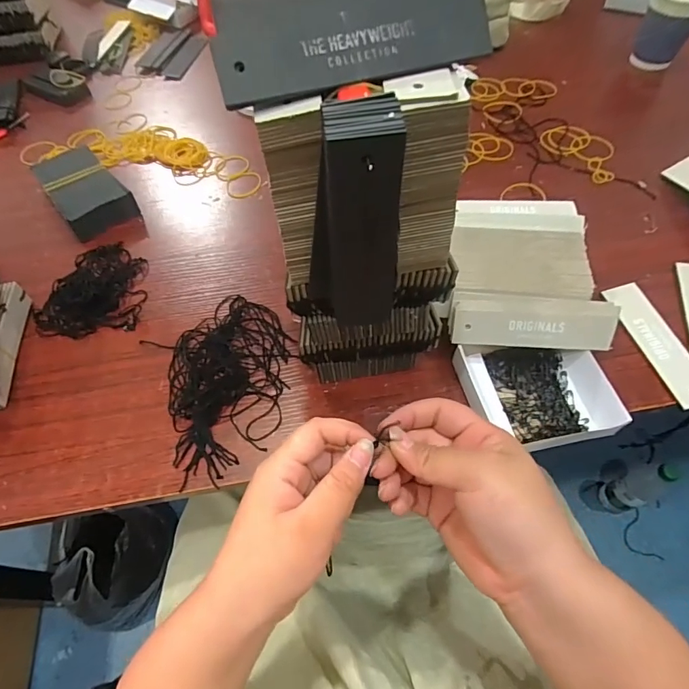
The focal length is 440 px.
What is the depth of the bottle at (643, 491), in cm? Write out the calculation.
Edges: (600, 487), (679, 478)
Actual span ~ 16.1 cm
Apparent span = sqrt((679 - 600)**2 + (487 - 478)**2) = 80 px
Distance from the camera = focal length * actual span / apparent span = 440 * 16.1 / 80 = 88.6 cm
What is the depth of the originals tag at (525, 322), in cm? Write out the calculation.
Edges: (450, 318), (617, 326)
Actual span ~ 13.9 cm
Apparent span = sqrt((617 - 450)**2 + (326 - 318)**2) = 167 px
Distance from the camera = focal length * actual span / apparent span = 440 * 13.9 / 167 = 36.6 cm
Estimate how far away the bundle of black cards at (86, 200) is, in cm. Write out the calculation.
Edges: (64, 151), (111, 228)
Actual span ~ 10.9 cm
Apparent span = sqrt((111 - 64)**2 + (228 - 151)**2) = 90 px
Distance from the camera = focal length * actual span / apparent span = 440 * 10.9 / 90 = 53.3 cm
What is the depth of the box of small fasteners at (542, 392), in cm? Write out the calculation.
Edges: (465, 396), (623, 404)
Actual span ~ 13.3 cm
Apparent span = sqrt((623 - 465)**2 + (404 - 396)**2) = 158 px
Distance from the camera = focal length * actual span / apparent span = 440 * 13.3 / 158 = 37.0 cm
